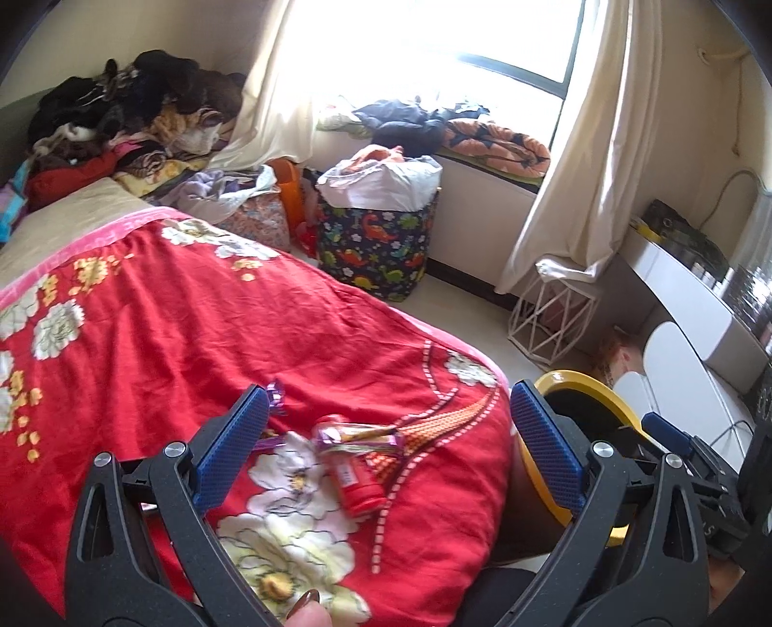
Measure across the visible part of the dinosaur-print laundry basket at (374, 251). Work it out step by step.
True size ≈ 49.1 cm
Edge pixels: (317, 240), (428, 246)
Size in pixels = √((428 - 317)² + (246 - 240)²) = 111 px
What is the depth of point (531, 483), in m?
0.24
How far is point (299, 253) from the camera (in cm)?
150.1
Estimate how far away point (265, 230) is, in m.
1.26
